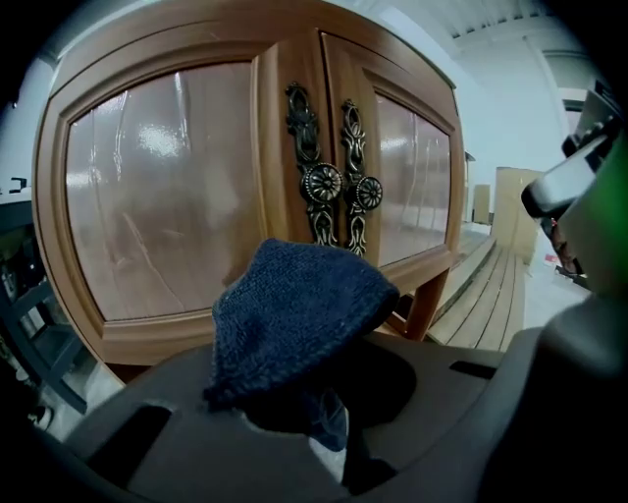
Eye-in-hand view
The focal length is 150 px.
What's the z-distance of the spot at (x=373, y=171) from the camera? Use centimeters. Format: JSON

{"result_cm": 11.0}

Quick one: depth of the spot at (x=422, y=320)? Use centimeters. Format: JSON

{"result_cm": 31.4}

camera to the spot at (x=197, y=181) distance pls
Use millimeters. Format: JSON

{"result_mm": 72}

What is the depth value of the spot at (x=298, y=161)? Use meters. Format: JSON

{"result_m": 0.082}

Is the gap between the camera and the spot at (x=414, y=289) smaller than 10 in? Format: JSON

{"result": true}

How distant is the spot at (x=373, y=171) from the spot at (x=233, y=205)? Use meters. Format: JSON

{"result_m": 0.110}

